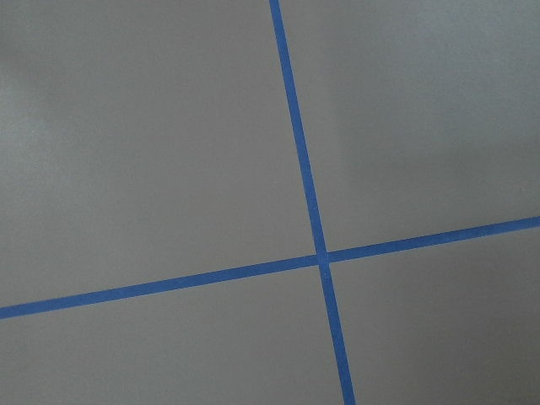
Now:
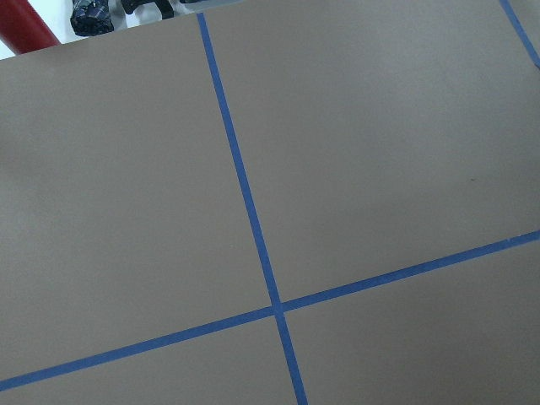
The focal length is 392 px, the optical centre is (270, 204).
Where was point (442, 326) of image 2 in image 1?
[505, 295]
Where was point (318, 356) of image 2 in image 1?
[364, 315]
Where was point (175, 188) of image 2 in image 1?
[214, 108]
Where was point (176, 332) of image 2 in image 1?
[205, 273]
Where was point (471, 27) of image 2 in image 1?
out of view
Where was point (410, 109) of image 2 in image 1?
[495, 46]
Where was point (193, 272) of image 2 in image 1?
[228, 207]
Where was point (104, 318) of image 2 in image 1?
[122, 249]
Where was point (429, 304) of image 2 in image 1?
[494, 270]
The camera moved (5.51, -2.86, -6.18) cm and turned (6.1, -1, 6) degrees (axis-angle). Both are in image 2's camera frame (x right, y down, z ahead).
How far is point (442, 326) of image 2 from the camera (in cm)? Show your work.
In image 1: (505, 295)
Lens distortion: small
Corrected for the turn = (505, 295) rotated by (-6.1, 1, -6) degrees = (532, 315)
Shift in x = 532 - 442 = 90 px
Pixels from centre = 532 - 270 = 262 px
Depth = (focal length · move right - pixels from centre · move ahead) / shift = (392 · 5.51 - 262 · (-6.18)) / 90 = (2159.92 - (-1619.16)) / 90 = 3779.08 / 90 = 42.0 cm
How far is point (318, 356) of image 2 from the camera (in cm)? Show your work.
In image 1: (364, 315)
Lens distortion: small
Corrected for the turn = (364, 315) rotated by (-6.1, 1, -6) degrees = (389, 351)
Shift in x = 389 - 318 = 71 px
Pixels from centre = 389 - 270 = 119 px
Depth = (focal length · move right - pixels from centre · move ahead) / shift = (392 · 5.51 - 119 · (-6.18)) / 71 = (2159.92 - (-735.42)) / 71 = 2895.34 / 71 = 40.8 cm
